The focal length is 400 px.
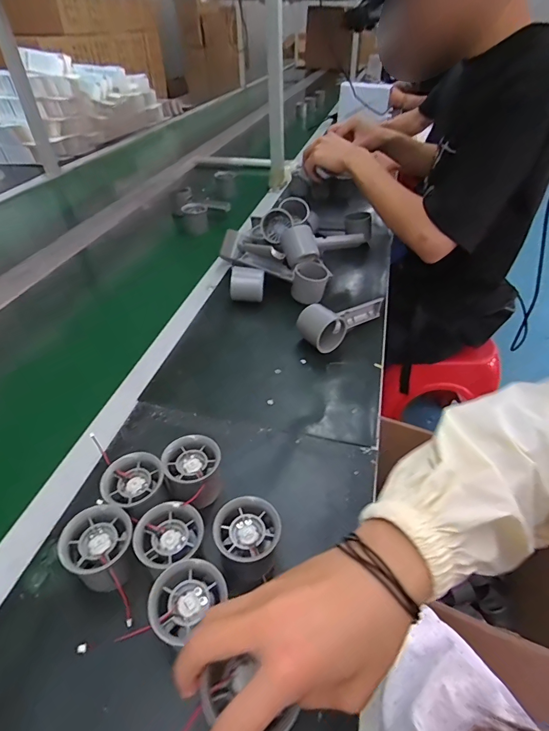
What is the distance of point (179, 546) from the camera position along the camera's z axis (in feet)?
1.111

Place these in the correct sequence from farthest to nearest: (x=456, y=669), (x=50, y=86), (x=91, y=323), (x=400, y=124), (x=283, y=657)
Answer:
(x=400, y=124) > (x=50, y=86) > (x=91, y=323) > (x=456, y=669) > (x=283, y=657)

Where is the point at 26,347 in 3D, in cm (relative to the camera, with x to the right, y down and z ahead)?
(-44.3, -3.2, 71.5)

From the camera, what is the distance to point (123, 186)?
5.036ft

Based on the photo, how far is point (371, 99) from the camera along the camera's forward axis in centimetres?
156.6

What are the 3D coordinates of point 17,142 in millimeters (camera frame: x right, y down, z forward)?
(-814, -705, 1266)

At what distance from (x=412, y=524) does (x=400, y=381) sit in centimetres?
80.1

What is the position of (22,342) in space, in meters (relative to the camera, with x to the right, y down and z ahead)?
(-0.447, -0.041, 0.710)

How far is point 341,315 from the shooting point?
60.9cm

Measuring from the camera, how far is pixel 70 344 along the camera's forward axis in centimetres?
75.9

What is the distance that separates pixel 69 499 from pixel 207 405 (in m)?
0.186

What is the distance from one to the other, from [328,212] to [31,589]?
3.467ft

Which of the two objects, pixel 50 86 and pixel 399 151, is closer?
pixel 399 151

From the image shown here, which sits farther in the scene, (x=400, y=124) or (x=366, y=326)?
(x=400, y=124)

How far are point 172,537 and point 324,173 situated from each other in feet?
2.431

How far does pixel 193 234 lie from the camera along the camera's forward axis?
0.916 meters

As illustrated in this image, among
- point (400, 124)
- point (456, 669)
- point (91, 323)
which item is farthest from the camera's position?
point (400, 124)

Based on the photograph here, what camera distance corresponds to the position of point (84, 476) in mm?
431

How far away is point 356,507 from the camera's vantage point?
407 mm

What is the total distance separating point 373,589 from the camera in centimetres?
21.4

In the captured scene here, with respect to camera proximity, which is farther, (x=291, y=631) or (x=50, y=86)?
(x=50, y=86)

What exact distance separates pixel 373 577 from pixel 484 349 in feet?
2.926

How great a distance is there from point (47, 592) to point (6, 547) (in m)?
0.072
